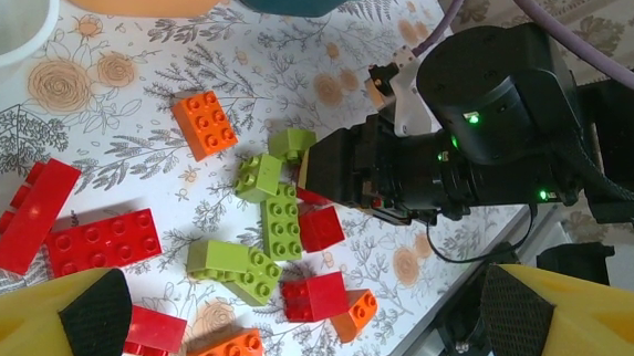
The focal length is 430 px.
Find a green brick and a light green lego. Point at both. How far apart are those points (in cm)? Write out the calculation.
Green brick: pixel (255, 284), depth ≈ 31.4 cm
Light green lego: pixel (260, 173), depth ≈ 33.4 cm
Offset in the image plane ≈ 8.0 cm
Depth offset = 33.4 - 31.4 = 2.0 cm
Straight-line distance = sqrt(offset in the image plane^2 + depth offset^2) = sqrt(8.0^2 + 2.0^2) = 8.2 cm
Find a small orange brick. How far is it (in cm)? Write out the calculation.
Position in the image: (200, 117)
Edge pixels: (190, 97), (217, 151)
Apparent size = sqrt((217 - 190)^2 + (151 - 97)^2) = 60 px
Actual size ≈ 4.7 cm
Depth = focal length * actual size / apparent size = 430 * 4.7 / 60 = 33.7 cm
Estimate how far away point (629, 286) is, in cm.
37.1
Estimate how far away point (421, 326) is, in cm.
43.0
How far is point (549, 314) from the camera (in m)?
0.070
